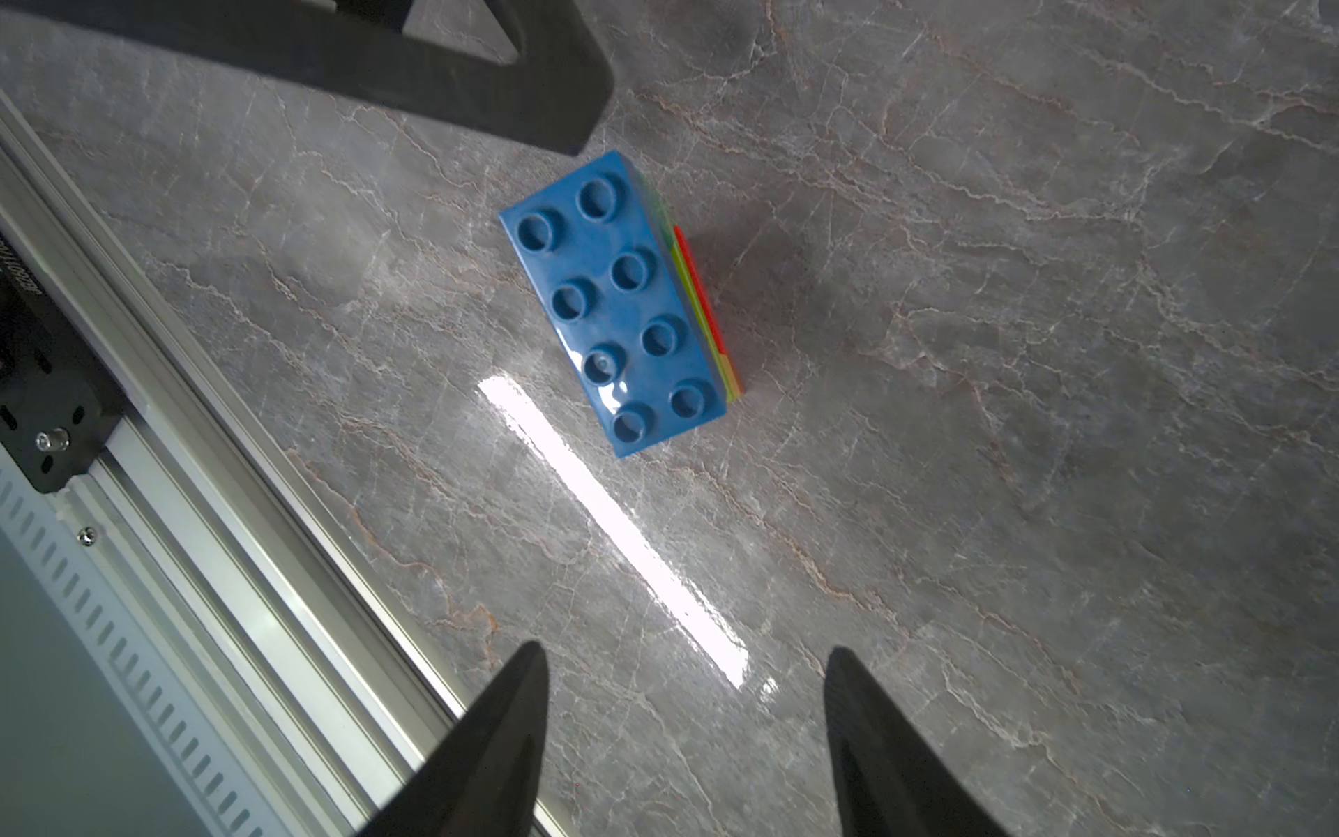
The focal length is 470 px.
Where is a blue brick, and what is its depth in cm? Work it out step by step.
Location: (583, 231)
Edge pixels: (558, 336), (678, 278)
Size in the image = √((678 - 558)² + (336 - 278)²) = 133 px
Real size ≈ 3.1 cm
Distance = focal length × real size / size in the image = 470 × 3.1 / 133 = 11.0 cm
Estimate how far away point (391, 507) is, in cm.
22.3
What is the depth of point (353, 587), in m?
0.229
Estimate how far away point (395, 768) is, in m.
0.226
